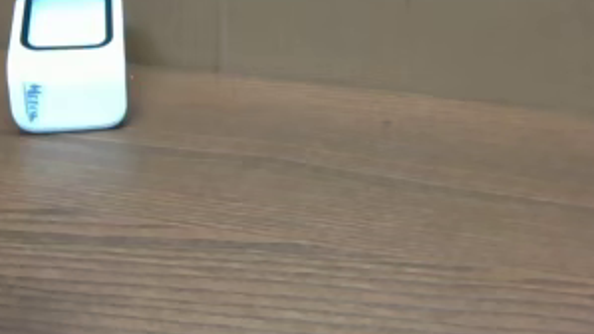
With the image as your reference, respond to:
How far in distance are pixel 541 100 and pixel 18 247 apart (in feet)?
1.517

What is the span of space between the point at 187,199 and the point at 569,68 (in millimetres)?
368

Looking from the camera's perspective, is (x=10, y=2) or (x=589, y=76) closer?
(x=589, y=76)

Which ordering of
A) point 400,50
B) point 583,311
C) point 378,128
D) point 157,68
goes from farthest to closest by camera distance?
1. point 157,68
2. point 400,50
3. point 378,128
4. point 583,311

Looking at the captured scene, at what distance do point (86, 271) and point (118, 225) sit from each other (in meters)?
0.045

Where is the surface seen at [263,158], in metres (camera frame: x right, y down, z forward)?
(-0.026, -0.008, 0.506)

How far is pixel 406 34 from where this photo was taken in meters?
0.594

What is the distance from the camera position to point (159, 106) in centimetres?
57.4

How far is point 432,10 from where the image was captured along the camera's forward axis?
57.8 cm

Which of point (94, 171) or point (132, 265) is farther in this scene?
point (94, 171)

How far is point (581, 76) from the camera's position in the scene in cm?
58.4

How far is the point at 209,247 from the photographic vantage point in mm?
408

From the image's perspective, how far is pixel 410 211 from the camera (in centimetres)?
45.1

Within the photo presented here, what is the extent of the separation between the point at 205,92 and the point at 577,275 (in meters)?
0.355

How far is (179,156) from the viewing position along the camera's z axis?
0.499m

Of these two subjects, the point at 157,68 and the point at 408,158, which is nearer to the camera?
the point at 408,158

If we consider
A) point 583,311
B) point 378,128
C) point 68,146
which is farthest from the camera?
point 378,128

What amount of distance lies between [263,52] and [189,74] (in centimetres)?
7.7

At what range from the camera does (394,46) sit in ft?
1.975

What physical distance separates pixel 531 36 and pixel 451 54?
72 millimetres

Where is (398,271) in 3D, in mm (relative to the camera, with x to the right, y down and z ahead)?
(61, 62, 397)

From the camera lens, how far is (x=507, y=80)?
0.599 metres

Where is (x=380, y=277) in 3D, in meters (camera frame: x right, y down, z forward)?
(0.050, 0.065, 0.392)
